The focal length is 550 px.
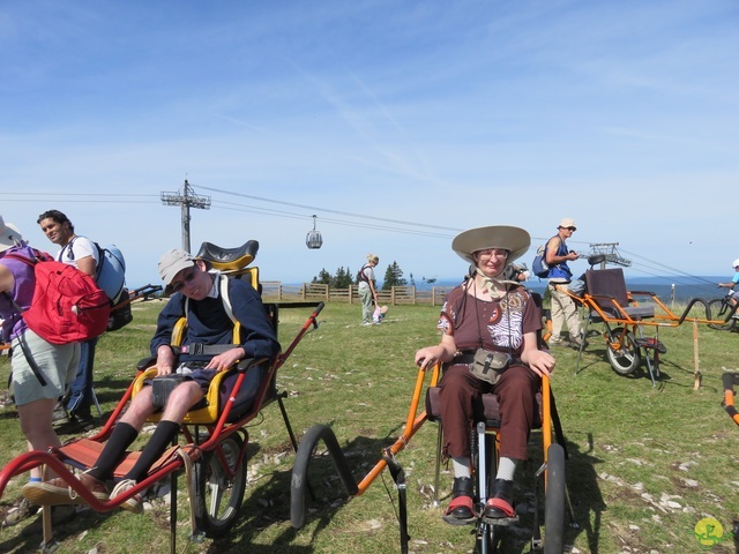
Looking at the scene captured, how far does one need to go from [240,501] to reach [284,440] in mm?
1423

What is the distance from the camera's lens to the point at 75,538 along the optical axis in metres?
3.96

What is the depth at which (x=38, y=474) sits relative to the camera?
3.93 m

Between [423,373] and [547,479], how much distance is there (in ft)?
3.35

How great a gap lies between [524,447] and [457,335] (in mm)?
1021

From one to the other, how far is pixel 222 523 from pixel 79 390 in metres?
3.24

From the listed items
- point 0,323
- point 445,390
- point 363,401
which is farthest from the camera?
point 363,401

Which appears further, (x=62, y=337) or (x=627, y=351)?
(x=627, y=351)

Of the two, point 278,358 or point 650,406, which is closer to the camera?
point 278,358

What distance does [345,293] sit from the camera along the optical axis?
4062cm

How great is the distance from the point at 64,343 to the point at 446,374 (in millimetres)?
2667

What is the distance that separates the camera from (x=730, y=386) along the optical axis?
2.85 meters

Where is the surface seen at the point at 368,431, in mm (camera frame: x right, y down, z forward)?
(-6, 1643, 5906)

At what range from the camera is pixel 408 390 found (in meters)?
7.87

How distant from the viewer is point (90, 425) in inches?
245

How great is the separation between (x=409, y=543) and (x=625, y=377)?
576 centimetres

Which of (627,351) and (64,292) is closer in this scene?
(64,292)

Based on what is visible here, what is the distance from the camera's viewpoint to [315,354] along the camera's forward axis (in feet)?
34.5

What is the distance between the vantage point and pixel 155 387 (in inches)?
137

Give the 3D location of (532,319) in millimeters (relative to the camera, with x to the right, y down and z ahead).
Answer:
(1131, 292, 3836)

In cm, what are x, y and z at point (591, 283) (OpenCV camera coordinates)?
(346, 10, 862)

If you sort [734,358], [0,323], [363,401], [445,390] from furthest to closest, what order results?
[734,358] → [363,401] → [0,323] → [445,390]

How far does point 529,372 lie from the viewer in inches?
138
